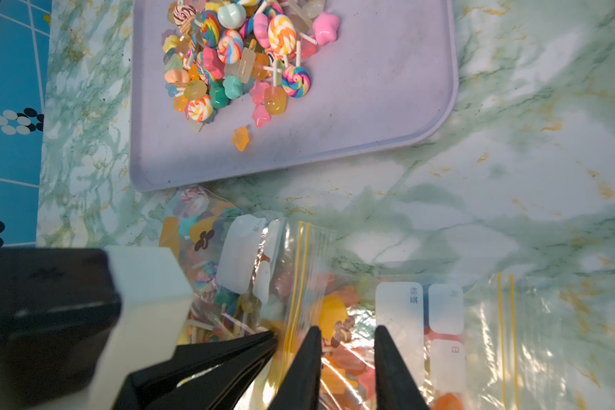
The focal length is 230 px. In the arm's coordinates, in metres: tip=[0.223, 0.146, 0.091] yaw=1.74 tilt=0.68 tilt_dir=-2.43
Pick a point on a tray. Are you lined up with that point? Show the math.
Tray: pixel (378, 102)
Going straight down, the gripper lands at: (378, 300)
Error right in the picture ≈ -0.004 m
Error up in the picture ≈ 0.134 m
Picture right, in the arm's axes = (cos(yaw), sin(yaw)) = (cos(1.74), sin(1.74)) = (-0.168, 0.986)
Picture up, in the arm's axes = (-sin(yaw), cos(yaw)) = (-0.986, -0.168)
Move = error right × picture right + error up × picture up = -0.004 × (-0.168, 0.986) + 0.134 × (-0.986, -0.168) = (-0.131, -0.026) m
Target = tip + move = (0.223, 0.146) + (-0.131, -0.026) = (0.092, 0.120) m
Length of the move = √((-0.131)² + (-0.026)²) = 0.134 m
Lined up (within 0.02 m)? 0.134 ≥ 0.02, so no
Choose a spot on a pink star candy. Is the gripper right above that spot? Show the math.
Pink star candy: pixel (326, 23)
Going straight down, the gripper lands at: (378, 300)
Error right in the picture ≈ -0.042 m
Error up in the picture ≈ 0.199 m
Picture right, in the arm's axes = (cos(yaw), sin(yaw)) = (cos(1.74), sin(1.74)) = (-0.168, 0.986)
Picture up, in the arm's axes = (-sin(yaw), cos(yaw)) = (-0.986, -0.168)
Move = error right × picture right + error up × picture up = -0.042 × (-0.168, 0.986) + 0.199 × (-0.986, -0.168) = (-0.189, -0.075) m
Target = tip + move = (0.223, 0.146) + (-0.189, -0.075) = (0.034, 0.071) m
Length of the move = √((-0.189)² + (-0.075)²) = 0.203 m
Lined up (within 0.02 m)? 0.203 ≥ 0.02, so no
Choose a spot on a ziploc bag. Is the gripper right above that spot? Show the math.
Ziploc bag: pixel (471, 352)
Going straight down, the gripper lands at: (378, 300)
Error right in the picture ≈ 0.052 m
Error up in the picture ≈ -0.024 m
Picture right, in the arm's axes = (cos(yaw), sin(yaw)) = (cos(1.74), sin(1.74)) = (-0.168, 0.986)
Picture up, in the arm's axes = (-sin(yaw), cos(yaw)) = (-0.986, -0.168)
Move = error right × picture right + error up × picture up = 0.052 × (-0.168, 0.986) + (-0.024) × (-0.986, -0.168) = (0.015, 0.055) m
Target = tip + move = (0.223, 0.146) + (0.015, 0.055) = (0.238, 0.201) m
Length of the move = √(0.015² + 0.055²) = 0.057 m
Lined up (within 0.02 m)? 0.057 ≥ 0.02, so no
